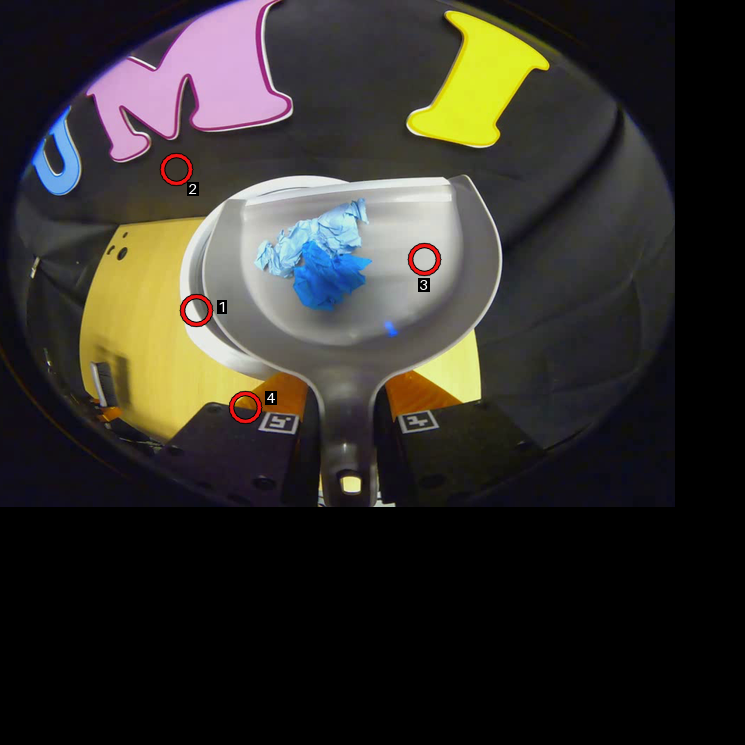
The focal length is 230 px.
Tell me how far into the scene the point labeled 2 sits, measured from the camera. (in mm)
294 mm.
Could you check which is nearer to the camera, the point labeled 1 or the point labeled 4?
The point labeled 4.
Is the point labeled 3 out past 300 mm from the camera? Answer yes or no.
No.
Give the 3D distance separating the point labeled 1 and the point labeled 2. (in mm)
311 mm.
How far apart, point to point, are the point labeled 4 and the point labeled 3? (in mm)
155 mm.
